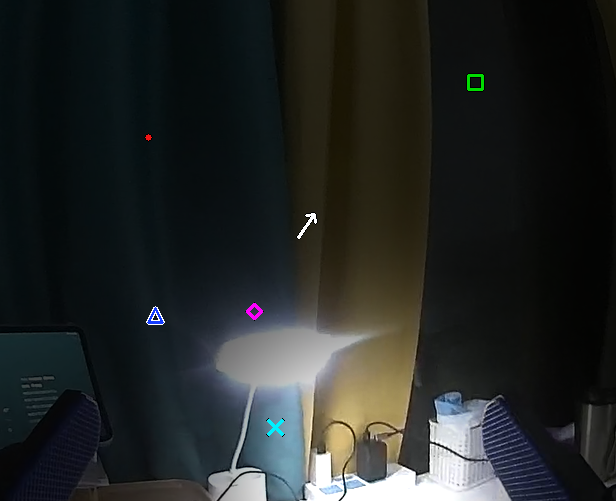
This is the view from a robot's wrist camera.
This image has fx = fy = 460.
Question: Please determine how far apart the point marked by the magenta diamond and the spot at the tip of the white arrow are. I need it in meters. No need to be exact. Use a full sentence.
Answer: A string stretched from the point marked by the magenta diamond to the spot at the tip of the white arrow would measure 0.15 m.

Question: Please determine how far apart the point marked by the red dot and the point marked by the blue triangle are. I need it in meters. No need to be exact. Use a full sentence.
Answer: Measured in 3D, the distance from the point marked by the red dot to the point marked by the blue triangle is 0.25 m.

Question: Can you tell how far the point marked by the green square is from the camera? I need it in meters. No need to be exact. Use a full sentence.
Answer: The estimated depth of the point marked by the green square from the camera is 0.90 m.

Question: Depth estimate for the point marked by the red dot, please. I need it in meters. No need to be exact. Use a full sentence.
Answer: Along the camera's viewing axis, the point marked by the red dot is 0.60 m out.

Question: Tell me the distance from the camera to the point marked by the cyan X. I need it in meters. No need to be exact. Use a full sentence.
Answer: Looking through the camera, the point marked by the cyan X is about 0.62 m away.

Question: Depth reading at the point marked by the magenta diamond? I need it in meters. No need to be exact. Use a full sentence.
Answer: The point marked by the magenta diamond lies at roughly 0.59 m from the camera.

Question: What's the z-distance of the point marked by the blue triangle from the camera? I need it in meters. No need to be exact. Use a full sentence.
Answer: In camera coordinates, the point marked by the blue triangle has a depth of 0.58 m.

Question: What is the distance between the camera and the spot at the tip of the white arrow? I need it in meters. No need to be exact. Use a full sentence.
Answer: The depth of the spot at the tip of the white arrow is 0.61 m.

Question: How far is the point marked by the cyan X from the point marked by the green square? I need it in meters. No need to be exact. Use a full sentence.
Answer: A string stretched from the point marked by the cyan X to the point marked by the green square would measure 0.80 m.

